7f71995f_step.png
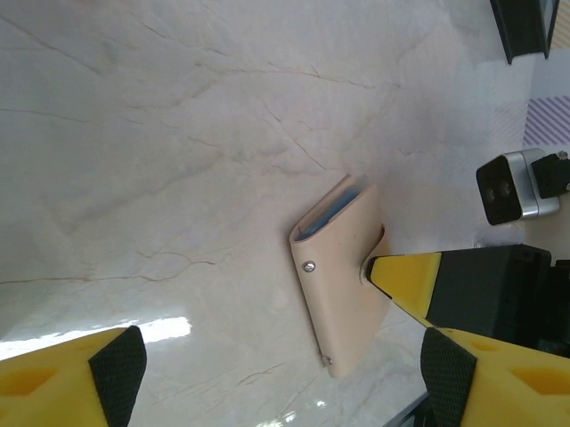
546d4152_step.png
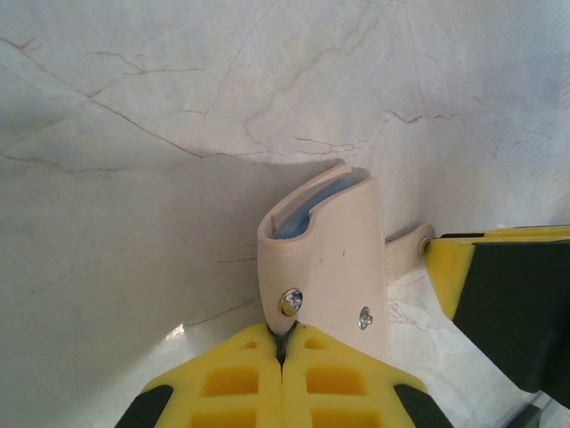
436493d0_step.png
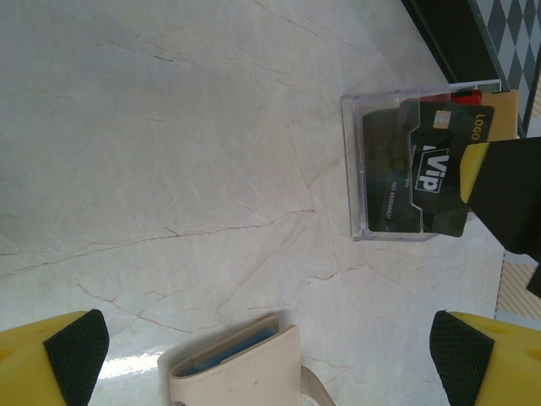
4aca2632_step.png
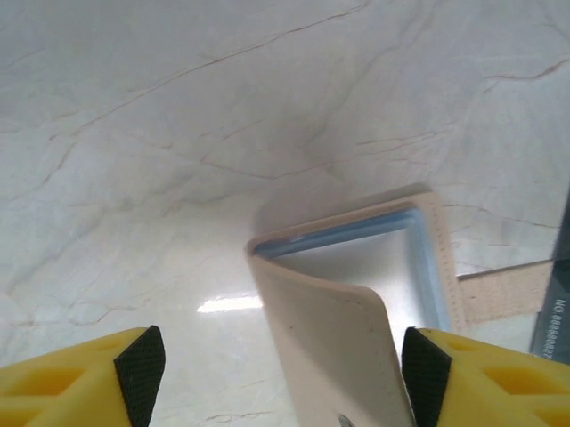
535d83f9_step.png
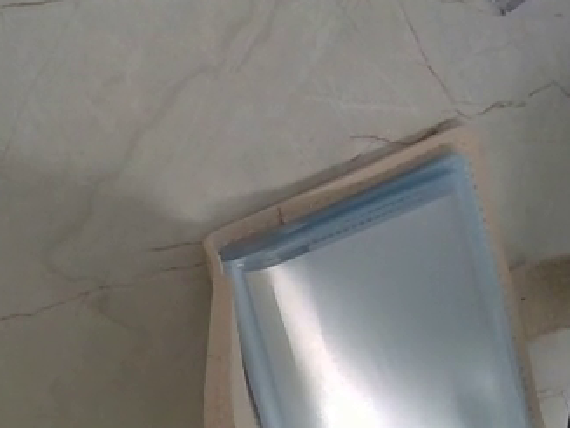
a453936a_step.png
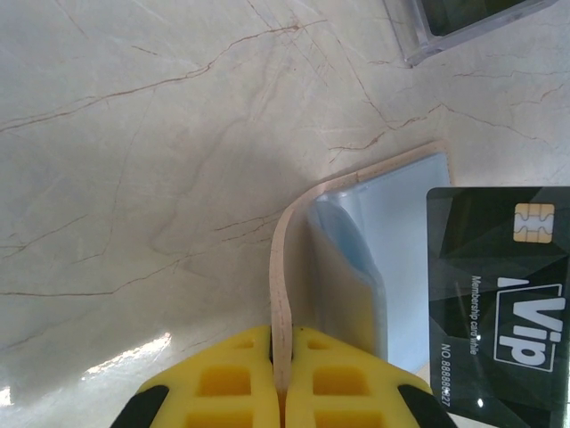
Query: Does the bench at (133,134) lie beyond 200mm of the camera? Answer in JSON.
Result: {"value": false}
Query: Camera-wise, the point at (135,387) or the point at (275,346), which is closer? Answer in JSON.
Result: {"value": "point at (275,346)"}
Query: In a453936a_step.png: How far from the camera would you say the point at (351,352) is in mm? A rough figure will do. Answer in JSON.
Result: {"value_mm": 74}
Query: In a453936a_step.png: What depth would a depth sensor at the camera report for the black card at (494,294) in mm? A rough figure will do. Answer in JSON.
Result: {"value_mm": 105}
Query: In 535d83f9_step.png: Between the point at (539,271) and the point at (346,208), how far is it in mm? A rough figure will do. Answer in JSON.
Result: {"value_mm": 73}
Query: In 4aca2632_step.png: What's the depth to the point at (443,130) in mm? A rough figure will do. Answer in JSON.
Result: {"value_mm": 136}
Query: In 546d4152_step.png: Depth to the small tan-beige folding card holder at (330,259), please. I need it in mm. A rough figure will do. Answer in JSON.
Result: {"value_mm": 121}
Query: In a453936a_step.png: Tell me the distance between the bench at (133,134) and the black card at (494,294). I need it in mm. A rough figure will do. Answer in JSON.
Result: {"value_mm": 117}
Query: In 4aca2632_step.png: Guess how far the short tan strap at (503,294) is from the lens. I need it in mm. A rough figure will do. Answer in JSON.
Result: {"value_mm": 149}
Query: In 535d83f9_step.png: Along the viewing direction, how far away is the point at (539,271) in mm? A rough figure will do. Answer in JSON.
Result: {"value_mm": 193}
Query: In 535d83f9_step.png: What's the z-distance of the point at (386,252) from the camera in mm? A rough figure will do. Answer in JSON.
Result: {"value_mm": 149}
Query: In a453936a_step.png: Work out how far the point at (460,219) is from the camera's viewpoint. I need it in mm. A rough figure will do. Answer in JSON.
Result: {"value_mm": 103}
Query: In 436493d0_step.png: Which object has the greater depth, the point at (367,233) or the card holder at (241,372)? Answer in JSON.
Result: {"value": "point at (367,233)"}
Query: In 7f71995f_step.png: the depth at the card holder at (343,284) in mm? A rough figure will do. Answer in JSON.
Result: {"value_mm": 205}
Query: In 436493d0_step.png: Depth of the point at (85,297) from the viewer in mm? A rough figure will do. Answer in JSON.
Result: {"value_mm": 134}
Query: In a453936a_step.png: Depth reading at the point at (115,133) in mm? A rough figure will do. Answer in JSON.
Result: {"value_mm": 98}
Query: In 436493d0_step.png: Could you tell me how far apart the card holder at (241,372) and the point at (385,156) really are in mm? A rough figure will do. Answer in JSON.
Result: {"value_mm": 167}
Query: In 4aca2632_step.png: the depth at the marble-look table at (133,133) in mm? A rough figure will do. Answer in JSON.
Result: {"value_mm": 143}
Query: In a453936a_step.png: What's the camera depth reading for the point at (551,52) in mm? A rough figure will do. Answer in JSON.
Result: {"value_mm": 204}
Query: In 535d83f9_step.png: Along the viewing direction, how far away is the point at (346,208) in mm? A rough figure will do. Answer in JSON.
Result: {"value_mm": 150}
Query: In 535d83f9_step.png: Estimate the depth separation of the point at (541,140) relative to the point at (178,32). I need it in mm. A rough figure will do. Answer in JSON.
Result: {"value_mm": 57}
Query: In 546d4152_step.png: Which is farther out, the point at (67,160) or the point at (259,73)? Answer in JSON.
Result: {"value": "point at (259,73)"}
